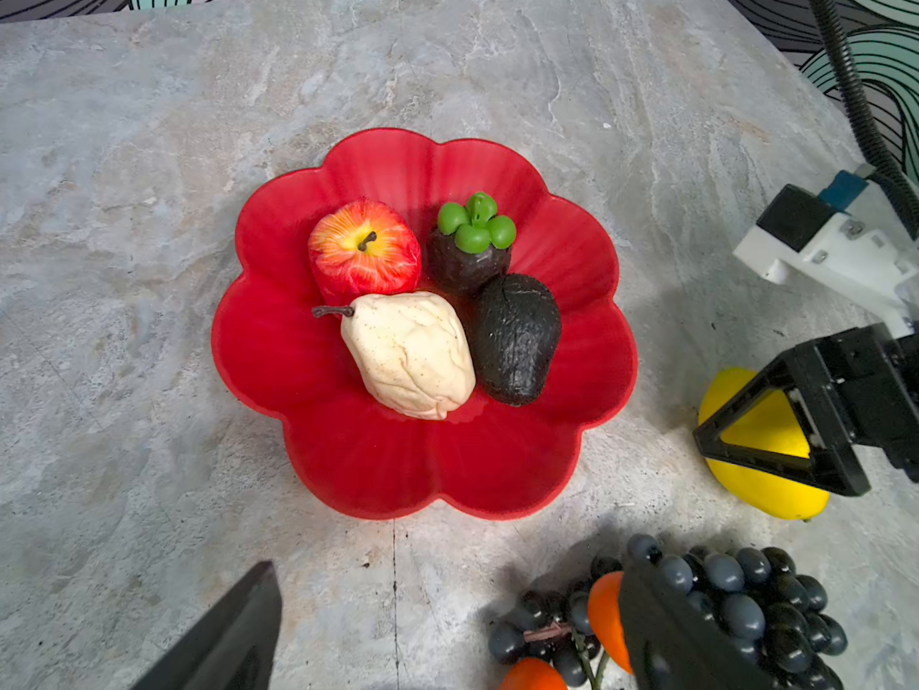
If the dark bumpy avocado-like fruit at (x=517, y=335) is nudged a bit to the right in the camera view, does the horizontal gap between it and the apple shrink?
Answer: No.
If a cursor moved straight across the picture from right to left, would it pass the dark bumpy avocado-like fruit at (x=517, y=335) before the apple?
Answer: Yes.
